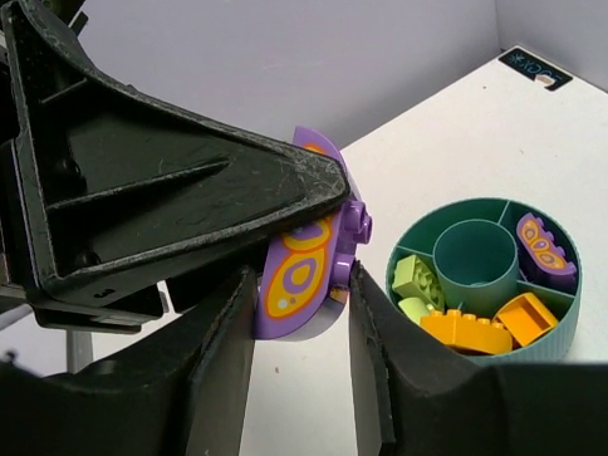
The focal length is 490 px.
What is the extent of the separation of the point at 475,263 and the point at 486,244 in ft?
0.067

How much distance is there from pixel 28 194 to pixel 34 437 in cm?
10.8

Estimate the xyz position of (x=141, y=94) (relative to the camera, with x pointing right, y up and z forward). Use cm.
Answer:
(-4.8, 3.9, 14.6)

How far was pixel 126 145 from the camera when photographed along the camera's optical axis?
0.148m

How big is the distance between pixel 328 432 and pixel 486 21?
59.1cm

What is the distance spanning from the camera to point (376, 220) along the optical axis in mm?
581

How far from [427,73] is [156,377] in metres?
0.713

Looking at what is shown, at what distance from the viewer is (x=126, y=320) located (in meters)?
0.169

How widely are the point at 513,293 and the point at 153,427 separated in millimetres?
351

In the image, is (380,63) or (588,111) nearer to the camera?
(588,111)

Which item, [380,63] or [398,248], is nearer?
[398,248]

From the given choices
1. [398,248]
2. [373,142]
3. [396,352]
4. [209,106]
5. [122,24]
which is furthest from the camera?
[373,142]

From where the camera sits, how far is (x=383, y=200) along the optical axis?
0.597 meters

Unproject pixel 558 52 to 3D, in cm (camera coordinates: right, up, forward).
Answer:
(32.7, 22.6, 61.2)

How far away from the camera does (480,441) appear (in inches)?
1.61

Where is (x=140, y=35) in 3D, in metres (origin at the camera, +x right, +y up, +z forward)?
(-0.180, 0.211, 0.544)

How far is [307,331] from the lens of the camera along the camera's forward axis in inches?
5.43

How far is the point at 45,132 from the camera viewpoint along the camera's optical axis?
14.3cm

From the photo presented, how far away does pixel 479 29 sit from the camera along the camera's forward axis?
0.693 meters

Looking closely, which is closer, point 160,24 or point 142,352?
point 142,352

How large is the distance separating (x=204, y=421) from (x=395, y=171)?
560mm

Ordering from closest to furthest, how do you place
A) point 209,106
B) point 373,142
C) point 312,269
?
point 312,269 → point 209,106 → point 373,142

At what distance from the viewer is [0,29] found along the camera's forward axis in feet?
0.612
